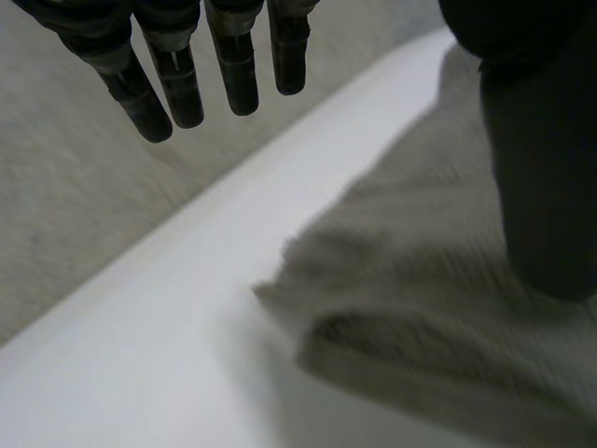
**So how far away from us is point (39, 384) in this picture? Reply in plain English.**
From the lens, point (39, 384) is about 0.367 m away.

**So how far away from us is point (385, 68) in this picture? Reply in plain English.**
From the lens, point (385, 68) is about 0.768 m away.

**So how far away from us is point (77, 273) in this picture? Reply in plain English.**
From the lens, point (77, 273) is about 0.596 m away.

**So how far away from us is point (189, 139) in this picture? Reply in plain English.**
From the lens, point (189, 139) is about 0.666 m away.

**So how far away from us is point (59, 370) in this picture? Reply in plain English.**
From the lens, point (59, 370) is about 0.370 m away.

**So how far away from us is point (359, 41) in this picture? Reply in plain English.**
From the lens, point (359, 41) is about 0.837 m away.

